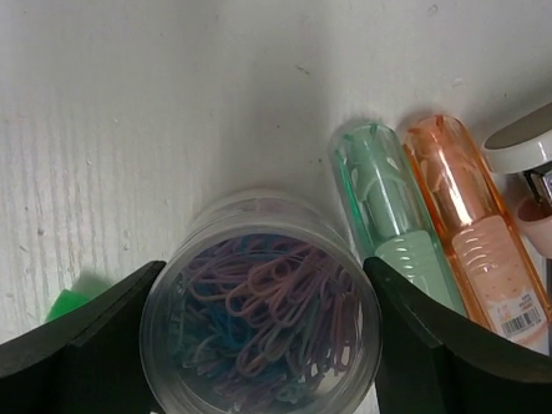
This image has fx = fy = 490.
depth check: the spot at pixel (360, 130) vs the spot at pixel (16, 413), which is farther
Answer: spot at pixel (360, 130)
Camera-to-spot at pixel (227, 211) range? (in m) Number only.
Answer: 0.140
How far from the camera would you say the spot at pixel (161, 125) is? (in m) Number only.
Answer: 0.158
